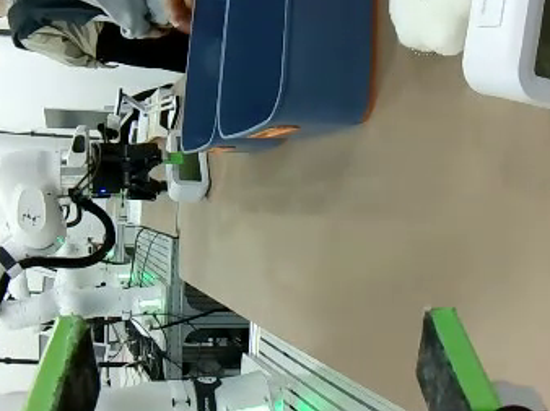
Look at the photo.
A string stretched from the spot at 549,199 to the spot at 269,145 would measure 0.475 metres.
The spot at 549,199 has a depth from the camera of 0.335 metres.
The distance between the camera and the spot at 409,95 comes out to 0.484 metres.
The spot at 495,289 appears at a camera distance of 0.376 metres.
